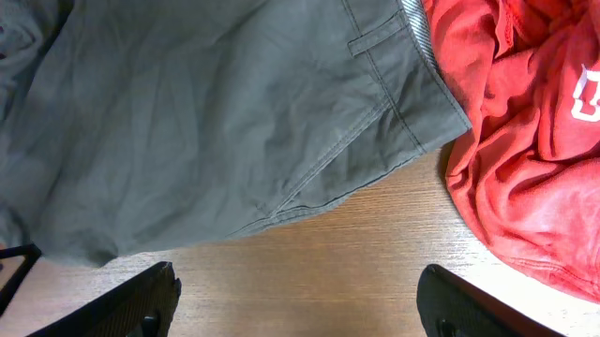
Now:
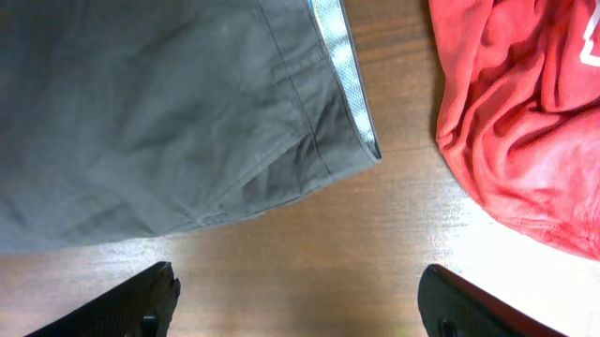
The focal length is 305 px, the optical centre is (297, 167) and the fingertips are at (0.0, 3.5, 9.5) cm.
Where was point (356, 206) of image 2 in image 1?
[363, 243]
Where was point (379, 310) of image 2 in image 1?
out of view
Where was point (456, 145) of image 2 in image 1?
[464, 185]
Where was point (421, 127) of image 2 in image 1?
[428, 170]
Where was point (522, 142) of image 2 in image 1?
[522, 188]
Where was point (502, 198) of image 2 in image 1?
[507, 239]
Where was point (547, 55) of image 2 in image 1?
[541, 110]
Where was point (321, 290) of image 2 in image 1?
[326, 326]
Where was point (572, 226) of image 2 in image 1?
[575, 269]
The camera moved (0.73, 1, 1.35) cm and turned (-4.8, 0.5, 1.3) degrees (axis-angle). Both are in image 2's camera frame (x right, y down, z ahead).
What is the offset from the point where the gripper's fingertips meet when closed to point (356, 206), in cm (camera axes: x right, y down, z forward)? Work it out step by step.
Same point in image 1: (363, 243)
Lens distortion: small
Corrected for the turn = (363, 243) rotated by (4.8, -0.5, -1.3) degrees = (361, 215)
Shift in y = 215 - 206 = 9 px, too small to triangulate
Depth by eye: about 27.1 cm
Right of the camera = (x - centre x) * depth / focal length = (356 - 297) * 27.1 / 305 = 5.2 cm
Down from the camera = (y - centre y) * depth / focal length = (206 - 167) * 27.1 / 305 = 3.5 cm
From the fingertips = (right, down, depth) - fingertips = (5.2, 3.5, 27.1) - (0.0, 3.5, 9.5) = (5.2, 0.0, 17.6) cm
Is that point where the fingertips would close? no
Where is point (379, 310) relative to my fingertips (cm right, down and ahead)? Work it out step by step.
Same point in image 1: out of view, so can't triangulate
Depth by eye: about 30.1 cm
Right of the camera = (x - centre x) * depth / focal length = (379 - 297) * 30.1 / 305 = 8.1 cm
Down from the camera = (y - centre y) * depth / focal length = (310 - 167) * 30.1 / 305 = 14.1 cm
From the fingertips = (right, down, depth) - fingertips = (8.1, 14.1, 30.1) - (0.0, 3.5, 9.5) = (8.1, 10.6, 20.6) cm
Is that point where the fingertips would close? no
